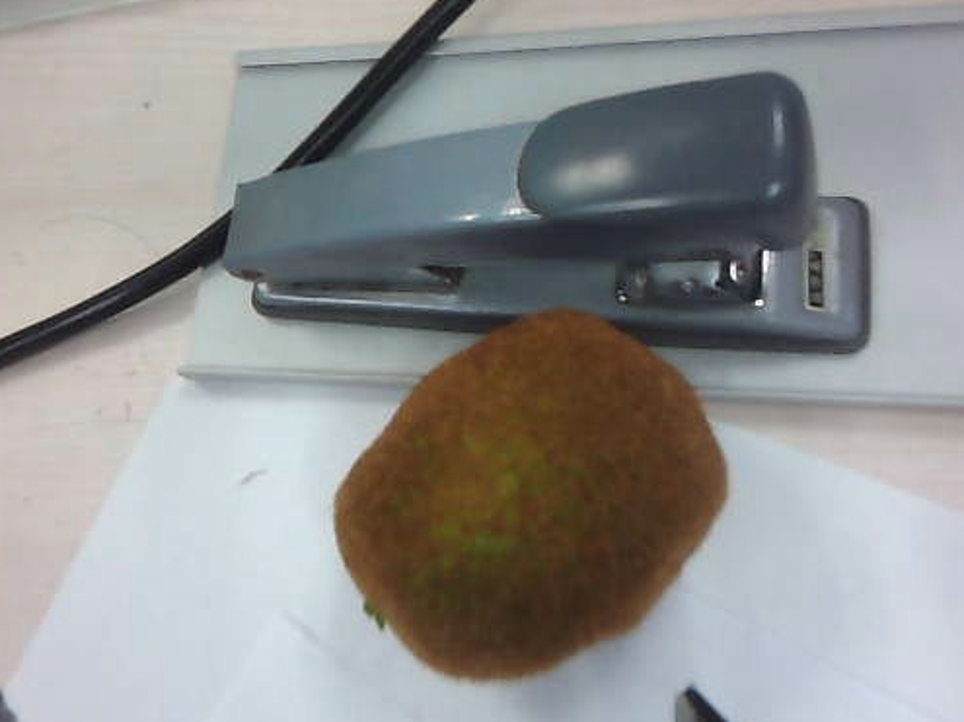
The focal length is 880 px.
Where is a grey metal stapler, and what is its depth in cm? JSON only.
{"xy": [667, 213], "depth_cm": 14.5}
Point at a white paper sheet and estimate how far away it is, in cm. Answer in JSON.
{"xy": [834, 575], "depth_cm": 17.2}
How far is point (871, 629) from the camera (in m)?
0.17
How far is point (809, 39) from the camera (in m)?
0.20
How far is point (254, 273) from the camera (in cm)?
19.8
